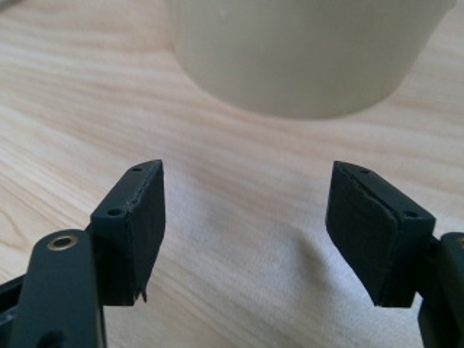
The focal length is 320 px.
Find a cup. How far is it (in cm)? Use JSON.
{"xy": [295, 58], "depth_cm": 12.1}
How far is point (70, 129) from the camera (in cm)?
14.8
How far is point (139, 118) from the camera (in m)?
0.151
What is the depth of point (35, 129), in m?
0.148
